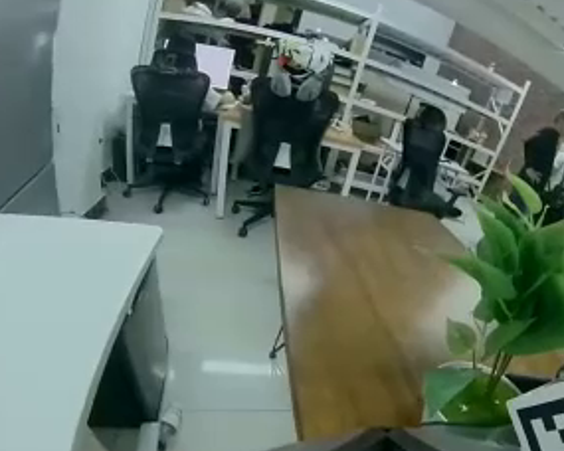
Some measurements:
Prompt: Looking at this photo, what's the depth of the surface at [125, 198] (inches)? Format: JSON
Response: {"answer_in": 98.4}

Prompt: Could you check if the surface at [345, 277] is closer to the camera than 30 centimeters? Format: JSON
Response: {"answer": false}

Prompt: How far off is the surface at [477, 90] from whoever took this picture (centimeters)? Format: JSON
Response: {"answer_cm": 338.8}

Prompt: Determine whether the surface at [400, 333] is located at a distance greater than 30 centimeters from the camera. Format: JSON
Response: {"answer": true}

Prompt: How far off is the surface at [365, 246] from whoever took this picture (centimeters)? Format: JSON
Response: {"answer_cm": 70.0}

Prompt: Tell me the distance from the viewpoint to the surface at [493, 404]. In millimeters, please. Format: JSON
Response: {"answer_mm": 200}

